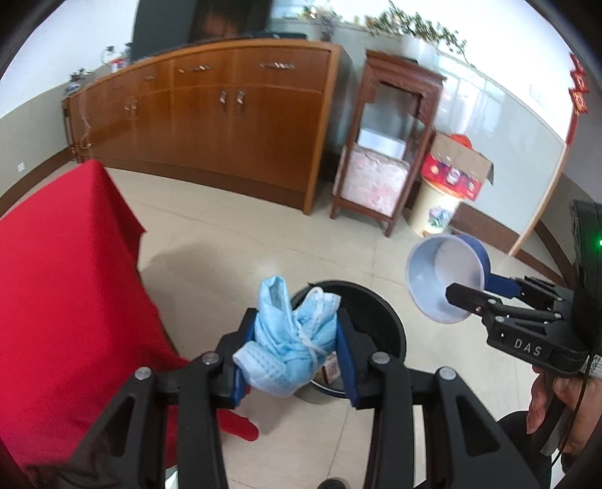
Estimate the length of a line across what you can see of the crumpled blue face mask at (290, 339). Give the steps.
Actual size ≈ 3.7 cm
Edges: (253, 325), (329, 355)
Apparent size = √((329 - 253)² + (355 - 325)²) = 82 px
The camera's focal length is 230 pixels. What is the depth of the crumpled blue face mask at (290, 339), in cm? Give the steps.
Depth = focal length · actual size / apparent size = 230 · 3.7 / 82 = 10.4 cm
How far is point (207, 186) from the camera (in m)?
1.14
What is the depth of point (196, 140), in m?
0.97
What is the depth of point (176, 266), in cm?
74.2
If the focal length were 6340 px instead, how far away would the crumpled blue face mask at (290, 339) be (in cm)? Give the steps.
Depth = focal length · actual size / apparent size = 6340 · 3.7 / 82 = 286.1 cm
